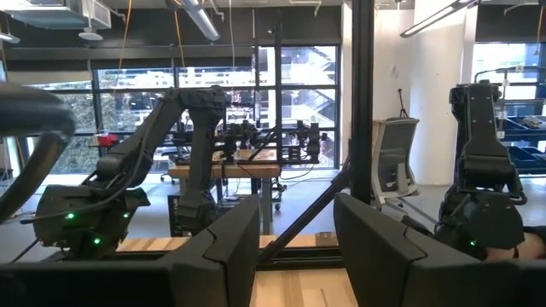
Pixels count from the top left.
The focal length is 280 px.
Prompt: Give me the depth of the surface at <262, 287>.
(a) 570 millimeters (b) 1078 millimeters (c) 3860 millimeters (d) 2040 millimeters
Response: (a)

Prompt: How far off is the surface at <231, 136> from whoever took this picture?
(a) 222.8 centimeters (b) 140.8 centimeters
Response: (a)

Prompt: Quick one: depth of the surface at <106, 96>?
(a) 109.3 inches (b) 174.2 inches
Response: (b)

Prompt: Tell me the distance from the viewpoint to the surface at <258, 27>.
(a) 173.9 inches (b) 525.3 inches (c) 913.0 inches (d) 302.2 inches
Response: (a)

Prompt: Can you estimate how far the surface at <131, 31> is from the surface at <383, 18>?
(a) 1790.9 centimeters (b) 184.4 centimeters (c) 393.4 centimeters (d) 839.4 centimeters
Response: (c)

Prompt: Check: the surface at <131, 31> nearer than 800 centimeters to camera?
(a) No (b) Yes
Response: (b)

